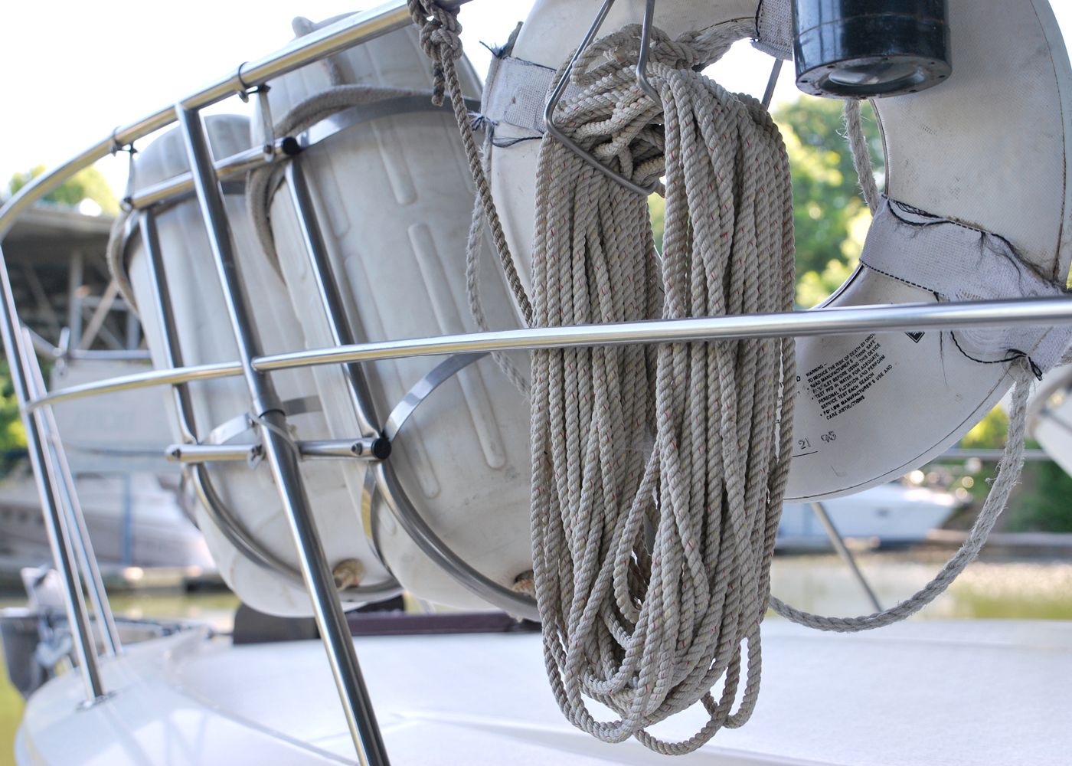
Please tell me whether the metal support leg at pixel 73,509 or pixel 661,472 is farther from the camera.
metal support leg at pixel 73,509
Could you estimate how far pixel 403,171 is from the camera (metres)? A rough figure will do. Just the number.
1.9
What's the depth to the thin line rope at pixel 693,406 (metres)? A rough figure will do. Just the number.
1.5
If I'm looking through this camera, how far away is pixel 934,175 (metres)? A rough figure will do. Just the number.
1.6
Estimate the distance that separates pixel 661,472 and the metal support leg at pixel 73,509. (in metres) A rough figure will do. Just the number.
1.1
